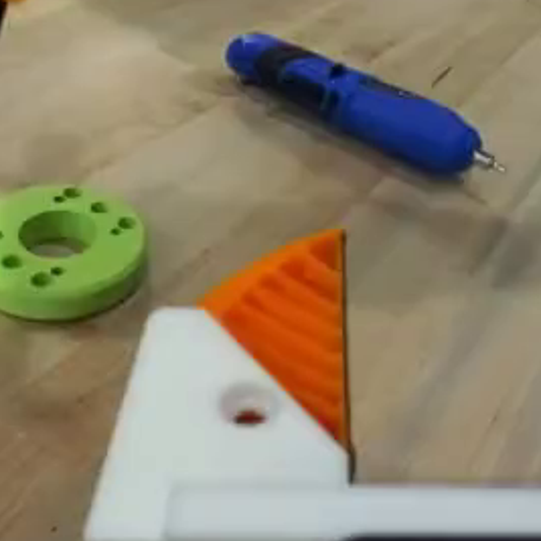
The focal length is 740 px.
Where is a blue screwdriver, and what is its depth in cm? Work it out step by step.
Location: (379, 112)
Endpoints: (352, 137), (378, 82)
Size in pixels = √((378 - 352)² + (137 - 82)²) = 61 px
Actual size ≈ 4.2 cm
Depth = focal length × actual size / size in pixels = 740 × 4.2 / 61 = 51.0 cm
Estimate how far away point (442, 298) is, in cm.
42.3
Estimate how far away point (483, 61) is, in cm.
69.6
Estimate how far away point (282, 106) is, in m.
0.560
